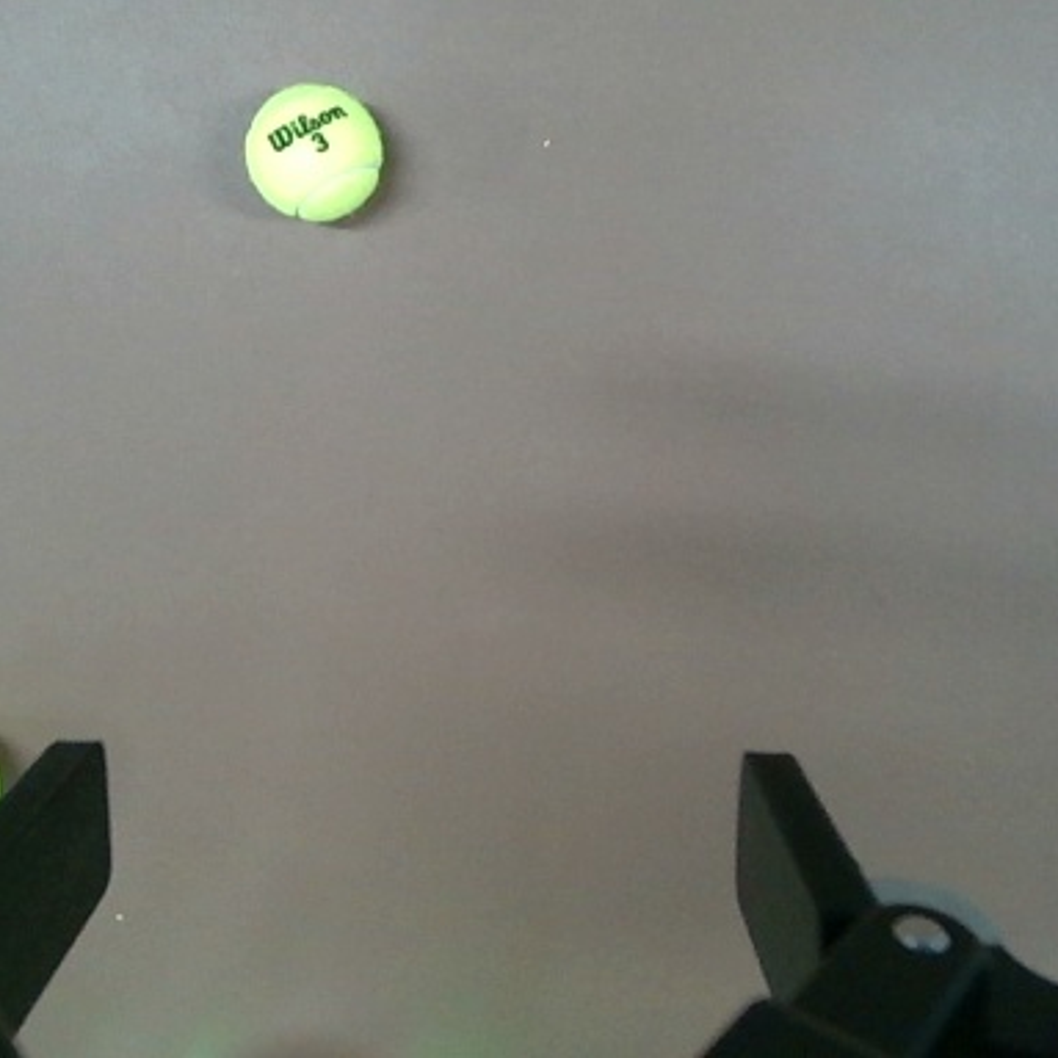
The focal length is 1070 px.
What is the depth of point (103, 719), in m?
0.631
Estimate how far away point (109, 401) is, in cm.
59.9
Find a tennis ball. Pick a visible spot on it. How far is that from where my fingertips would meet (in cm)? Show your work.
Where the fingertips would meet: at (424, 811), depth ≈ 16.4 cm
Tennis ball: at (313, 147), depth ≈ 51.9 cm
Ahead = object depth - fingertip depth = 51.9 - 16.4 = 35.5 cm
Right of the fingertips ≈ -7.6 cm
Down from the fingertips ≈ -18.8 cm
Straight-line distance = √(ahead² + right² + down²) = √(35.5² + (-7.6)² + (-18.8)²) = 40.9 cm
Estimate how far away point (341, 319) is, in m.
0.595
